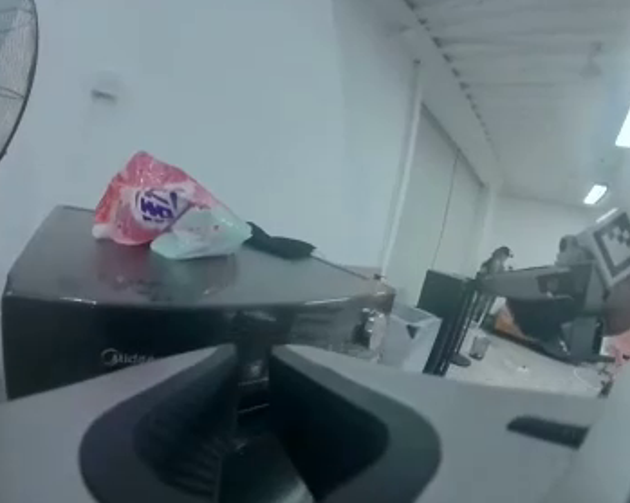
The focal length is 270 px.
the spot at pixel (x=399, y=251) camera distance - 2.74 m
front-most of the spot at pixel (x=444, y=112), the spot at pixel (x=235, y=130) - the spot at pixel (x=235, y=130)
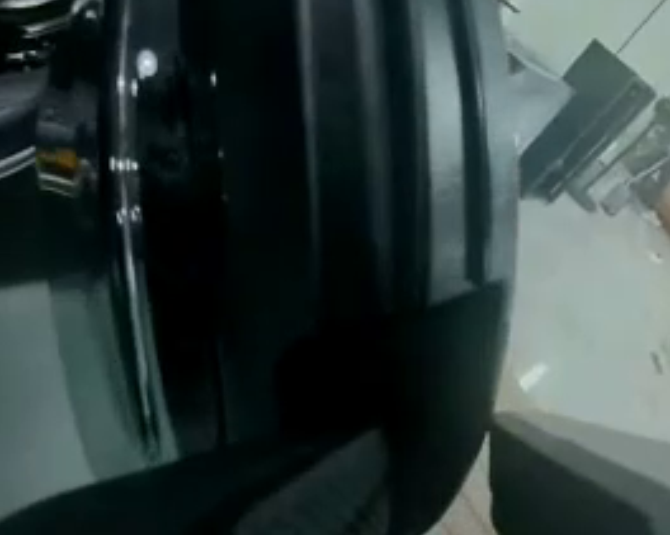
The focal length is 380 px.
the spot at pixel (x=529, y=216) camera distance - 2.34 m
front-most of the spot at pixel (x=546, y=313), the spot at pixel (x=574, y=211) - the spot at pixel (x=546, y=313)
